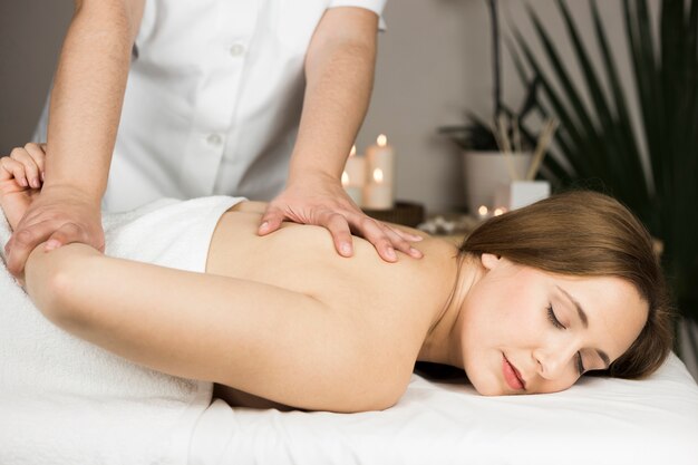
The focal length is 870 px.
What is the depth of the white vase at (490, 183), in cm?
355.9
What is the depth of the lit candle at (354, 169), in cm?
321.5
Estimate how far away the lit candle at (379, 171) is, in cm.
316.4
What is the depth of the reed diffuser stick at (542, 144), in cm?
330.2
